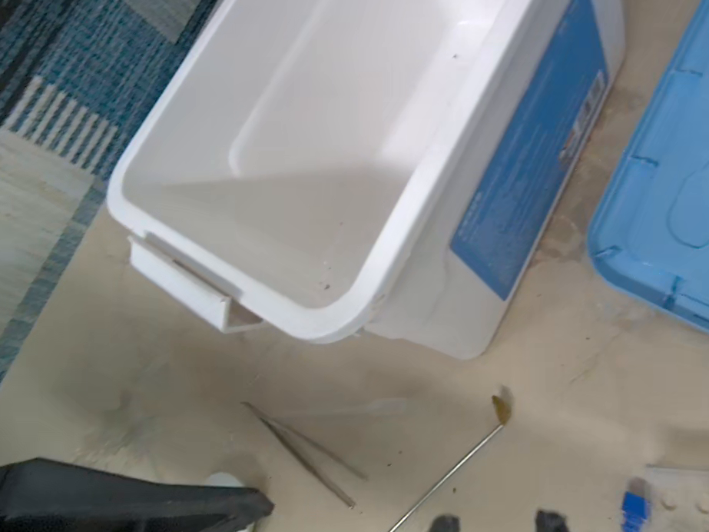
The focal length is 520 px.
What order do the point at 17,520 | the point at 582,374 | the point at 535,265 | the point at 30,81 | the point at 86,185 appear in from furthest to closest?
the point at 86,185
the point at 30,81
the point at 535,265
the point at 582,374
the point at 17,520

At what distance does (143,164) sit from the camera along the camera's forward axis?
1.253 ft

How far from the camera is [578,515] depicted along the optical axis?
29.5cm

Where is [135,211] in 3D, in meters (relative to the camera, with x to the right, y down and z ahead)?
(-0.122, -0.031, 0.355)

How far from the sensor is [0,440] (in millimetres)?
683

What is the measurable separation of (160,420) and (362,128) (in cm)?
31.2

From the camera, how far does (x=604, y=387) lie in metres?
0.309

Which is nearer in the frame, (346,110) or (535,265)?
(535,265)

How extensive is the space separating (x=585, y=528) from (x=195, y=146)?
347 mm

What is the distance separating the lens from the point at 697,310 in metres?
0.282

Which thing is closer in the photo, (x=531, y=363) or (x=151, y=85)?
(x=531, y=363)

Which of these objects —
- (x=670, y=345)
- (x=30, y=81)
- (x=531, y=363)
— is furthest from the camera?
(x=30, y=81)

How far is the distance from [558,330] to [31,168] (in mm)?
695

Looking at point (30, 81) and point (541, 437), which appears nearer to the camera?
point (541, 437)

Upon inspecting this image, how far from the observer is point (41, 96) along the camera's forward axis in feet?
2.511

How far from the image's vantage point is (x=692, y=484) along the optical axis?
0.260 metres

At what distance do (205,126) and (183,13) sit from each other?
21.22 inches

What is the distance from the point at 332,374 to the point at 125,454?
230 mm

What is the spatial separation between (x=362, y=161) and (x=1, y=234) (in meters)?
0.510

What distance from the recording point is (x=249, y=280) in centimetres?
27.3

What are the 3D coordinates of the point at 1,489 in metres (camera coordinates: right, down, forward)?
(-0.111, 0.069, 0.212)

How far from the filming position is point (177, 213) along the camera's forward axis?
0.381m

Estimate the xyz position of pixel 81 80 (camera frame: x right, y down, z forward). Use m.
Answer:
(-0.332, -0.225, 0.788)
